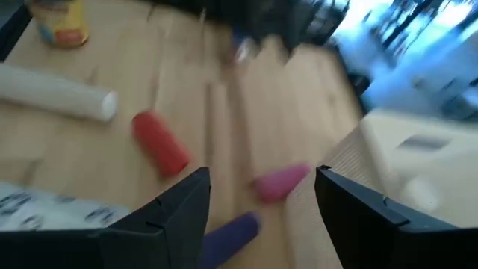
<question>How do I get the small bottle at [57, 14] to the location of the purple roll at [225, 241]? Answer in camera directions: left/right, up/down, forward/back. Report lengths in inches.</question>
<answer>right by 10.5, down by 12.8, back by 2.4</answer>
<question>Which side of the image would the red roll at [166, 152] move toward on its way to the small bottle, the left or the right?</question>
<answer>left</answer>
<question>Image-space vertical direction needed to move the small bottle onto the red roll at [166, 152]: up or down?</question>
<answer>down</answer>
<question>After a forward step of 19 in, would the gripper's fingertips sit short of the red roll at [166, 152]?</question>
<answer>nope</answer>
